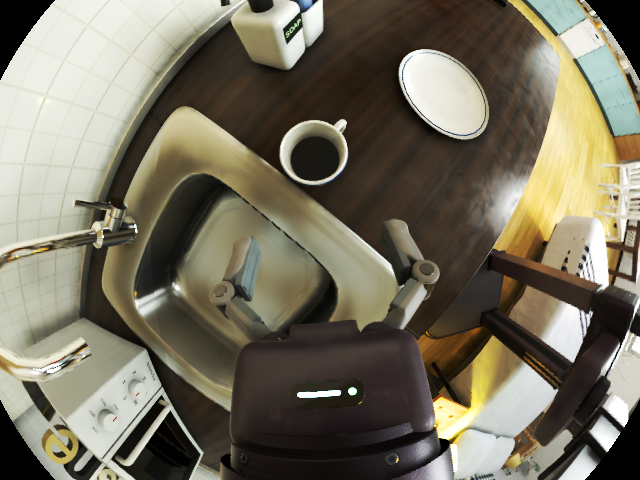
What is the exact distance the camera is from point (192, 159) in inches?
10.16

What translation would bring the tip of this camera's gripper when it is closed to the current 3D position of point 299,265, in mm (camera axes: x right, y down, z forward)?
(-41, 53, 310)

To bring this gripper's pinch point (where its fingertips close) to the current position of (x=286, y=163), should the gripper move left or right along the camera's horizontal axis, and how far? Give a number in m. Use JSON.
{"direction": "left", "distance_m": 0.035}

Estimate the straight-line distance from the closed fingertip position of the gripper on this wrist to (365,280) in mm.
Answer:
176

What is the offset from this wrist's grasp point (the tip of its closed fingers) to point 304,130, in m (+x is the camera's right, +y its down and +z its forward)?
(-0.016, -0.116, 0.091)

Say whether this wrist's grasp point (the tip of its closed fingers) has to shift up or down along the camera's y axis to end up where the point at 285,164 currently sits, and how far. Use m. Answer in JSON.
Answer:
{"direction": "up", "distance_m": 0.075}

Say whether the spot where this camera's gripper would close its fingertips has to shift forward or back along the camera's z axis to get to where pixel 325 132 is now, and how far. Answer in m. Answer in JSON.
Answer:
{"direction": "forward", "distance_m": 0.095}

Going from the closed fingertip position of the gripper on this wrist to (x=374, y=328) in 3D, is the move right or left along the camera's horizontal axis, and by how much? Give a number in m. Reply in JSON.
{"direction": "right", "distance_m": 0.019}

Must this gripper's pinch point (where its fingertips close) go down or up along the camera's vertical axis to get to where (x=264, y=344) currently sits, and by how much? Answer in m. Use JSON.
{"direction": "down", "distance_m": 0.033}

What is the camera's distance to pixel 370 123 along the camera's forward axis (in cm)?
24.8

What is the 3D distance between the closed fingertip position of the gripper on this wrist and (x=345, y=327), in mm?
65

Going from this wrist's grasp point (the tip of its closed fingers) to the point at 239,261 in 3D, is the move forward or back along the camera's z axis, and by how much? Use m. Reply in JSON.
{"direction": "back", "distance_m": 0.020}

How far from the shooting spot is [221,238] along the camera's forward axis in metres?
0.428

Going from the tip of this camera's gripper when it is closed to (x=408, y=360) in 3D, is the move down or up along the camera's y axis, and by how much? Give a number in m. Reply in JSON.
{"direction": "down", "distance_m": 0.034}

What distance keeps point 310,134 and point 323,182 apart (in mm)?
69

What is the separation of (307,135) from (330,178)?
6.8 centimetres

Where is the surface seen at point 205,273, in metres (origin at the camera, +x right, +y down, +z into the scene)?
(-0.261, 0.076, 0.441)

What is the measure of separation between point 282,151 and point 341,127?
0.221 feet

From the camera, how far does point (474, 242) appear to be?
26.6 cm

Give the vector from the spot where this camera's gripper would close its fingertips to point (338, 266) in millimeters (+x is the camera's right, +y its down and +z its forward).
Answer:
(24, 35, 154)
